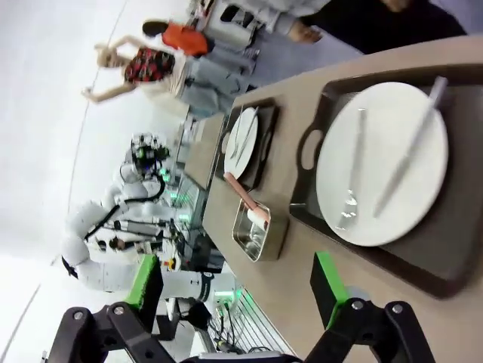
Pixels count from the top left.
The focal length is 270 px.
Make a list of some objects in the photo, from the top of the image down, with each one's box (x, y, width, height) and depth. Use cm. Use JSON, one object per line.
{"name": "mannequin", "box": [82, 36, 167, 78], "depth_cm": 176.7}
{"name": "black serving tray", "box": [289, 65, 194, 233], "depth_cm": 26.6}
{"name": "silver knife", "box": [374, 76, 74, 142], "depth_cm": 26.8}
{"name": "white plate", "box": [316, 82, 132, 165], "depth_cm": 36.2}
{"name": "black serving tray", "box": [215, 98, 64, 93], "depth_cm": 83.1}
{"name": "white plate", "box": [224, 107, 34, 72], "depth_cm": 99.1}
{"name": "silver fork", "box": [337, 108, 30, 122], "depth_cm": 41.6}
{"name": "brush with wooden handle", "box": [223, 172, 46, 58], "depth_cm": 61.5}
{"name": "metal container", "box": [232, 200, 56, 62], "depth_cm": 69.8}

